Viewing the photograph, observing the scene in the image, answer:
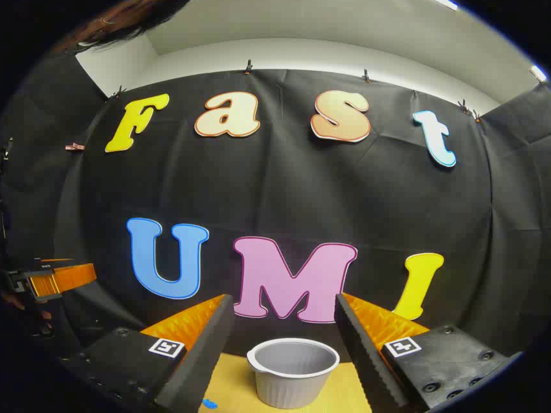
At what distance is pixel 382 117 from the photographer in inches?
25.72

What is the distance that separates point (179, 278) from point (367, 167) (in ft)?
2.479

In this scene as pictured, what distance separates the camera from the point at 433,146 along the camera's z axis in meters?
0.606

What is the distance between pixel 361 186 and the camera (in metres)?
0.601

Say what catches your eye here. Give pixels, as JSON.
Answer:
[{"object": "white ribbed bin", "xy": [294, 369]}, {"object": "desktop", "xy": [345, 388]}]

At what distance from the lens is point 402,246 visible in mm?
550

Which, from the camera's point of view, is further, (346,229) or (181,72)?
(181,72)

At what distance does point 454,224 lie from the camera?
0.544m

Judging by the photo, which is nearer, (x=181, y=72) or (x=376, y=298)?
(x=376, y=298)

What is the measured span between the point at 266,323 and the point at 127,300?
24.20 inches

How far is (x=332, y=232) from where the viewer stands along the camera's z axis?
1.910ft

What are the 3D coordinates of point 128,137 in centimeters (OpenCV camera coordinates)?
(-70.5, -37.4, 74.2)

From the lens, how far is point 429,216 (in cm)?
56.2

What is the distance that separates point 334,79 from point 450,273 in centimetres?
101.5

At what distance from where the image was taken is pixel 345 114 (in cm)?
66.6

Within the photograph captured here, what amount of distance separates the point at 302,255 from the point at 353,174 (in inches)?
12.91

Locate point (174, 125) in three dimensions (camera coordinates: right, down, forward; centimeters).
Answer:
(-42.1, -38.0, 71.8)

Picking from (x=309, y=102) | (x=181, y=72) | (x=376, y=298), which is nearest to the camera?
(x=376, y=298)
